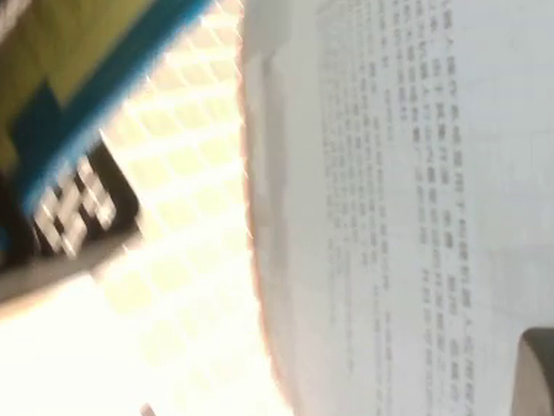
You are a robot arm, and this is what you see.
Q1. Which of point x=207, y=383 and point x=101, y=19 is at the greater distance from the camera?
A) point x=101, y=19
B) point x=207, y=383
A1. B)

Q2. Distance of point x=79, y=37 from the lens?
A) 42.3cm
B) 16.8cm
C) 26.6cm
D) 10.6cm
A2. A)

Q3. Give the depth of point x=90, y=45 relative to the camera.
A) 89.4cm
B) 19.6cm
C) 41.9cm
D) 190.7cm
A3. C)

